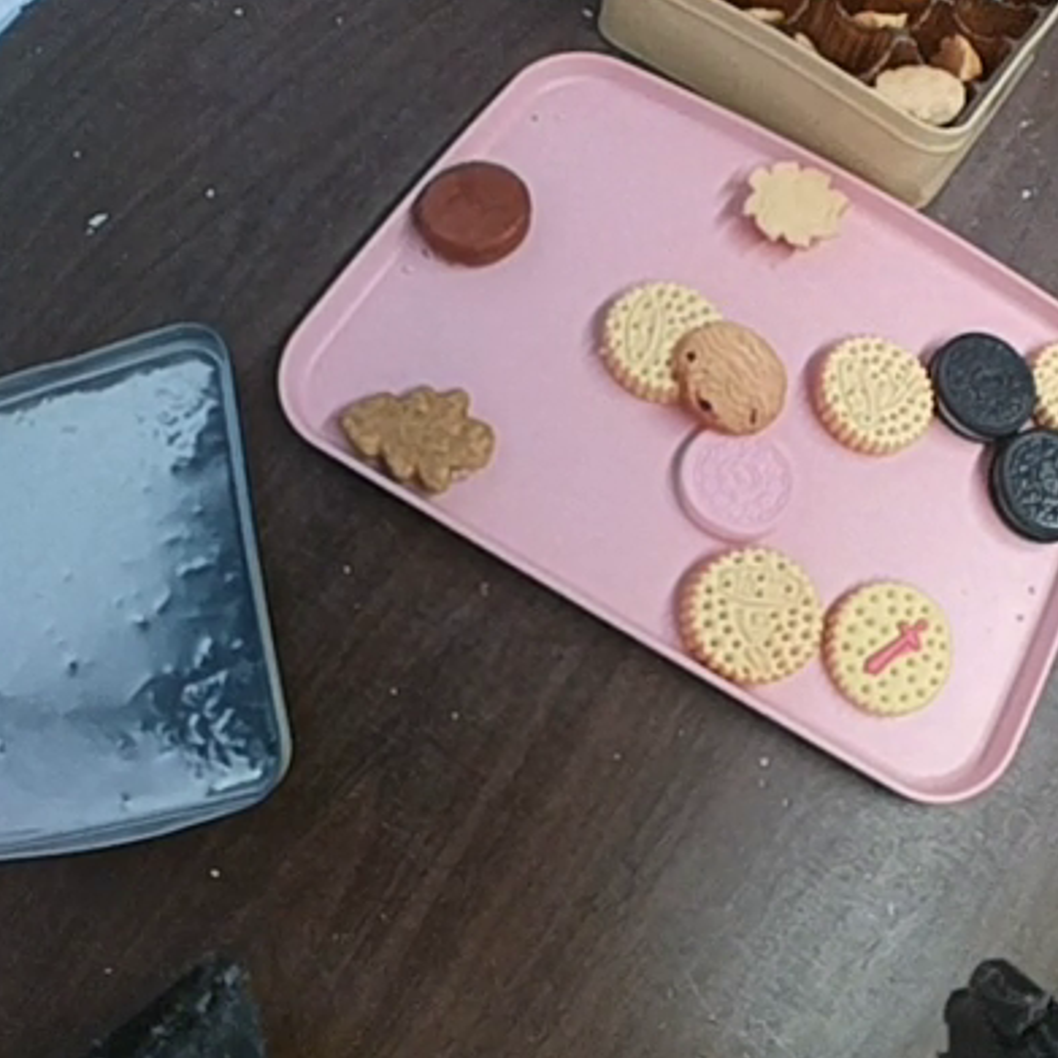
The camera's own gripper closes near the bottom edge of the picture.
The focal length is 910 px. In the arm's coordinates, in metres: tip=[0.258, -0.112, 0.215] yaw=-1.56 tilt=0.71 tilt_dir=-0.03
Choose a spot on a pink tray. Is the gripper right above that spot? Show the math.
Pink tray: at (634, 169)
Spot straight below the gripper: (580, 884)
Offset right in the image ≈ 0.020 m
Offset up in the image ≈ 0.284 m
Image right, in the arm's axes = (cos(yaw), sin(yaw)) = (cos(-1.56), sin(-1.56)) = (0.011, -1.000)
Image up, in the arm's axes = (-sin(yaw), cos(yaw)) = (1.000, 0.011)
Move = offset right * image right + offset up * image up = 0.020 * (0.011, -1.000) + 0.284 * (1.000, 0.011) = (0.284, -0.017) m
Target = tip + move = (0.258, -0.112) + (0.284, -0.017) = (0.542, -0.129) m
Length of the move = sqrt(0.284^2 + (-0.017)^2) = 0.285 m
Lined up (within 0.02 m)? 0.285 >= 0.02, so no
